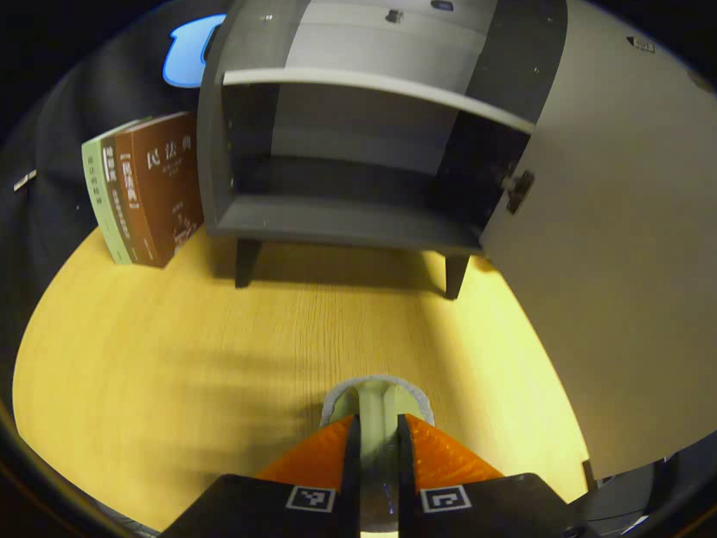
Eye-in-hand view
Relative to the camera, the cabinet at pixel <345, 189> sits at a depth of 41 cm.
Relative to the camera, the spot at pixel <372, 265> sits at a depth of 46 cm.
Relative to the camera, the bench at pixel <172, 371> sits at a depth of 25 cm.
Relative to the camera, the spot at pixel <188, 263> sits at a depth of 40 cm.
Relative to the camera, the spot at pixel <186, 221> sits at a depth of 43 cm.
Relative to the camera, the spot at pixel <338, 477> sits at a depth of 7 cm.
